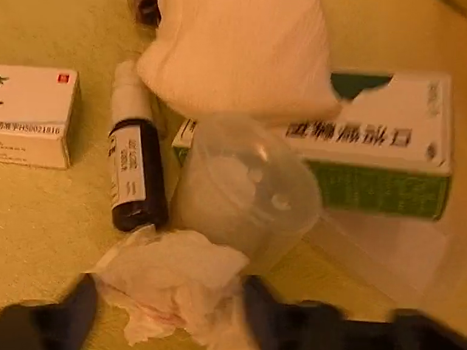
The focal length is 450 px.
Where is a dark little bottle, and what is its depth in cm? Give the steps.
Position in the image: (138, 195)
Edges: (108, 147), (159, 143)
Apparent span = √((159 − 108)² + (147 − 143)²) = 51 px
True span ≈ 2.2 cm
Distance = focal length × true span / apparent span = 450 × 2.2 / 51 = 19.4 cm
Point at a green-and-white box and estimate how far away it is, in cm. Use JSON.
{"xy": [384, 154], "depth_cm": 14.5}
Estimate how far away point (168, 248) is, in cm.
14.7
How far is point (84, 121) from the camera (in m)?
0.226
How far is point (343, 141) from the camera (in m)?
0.155
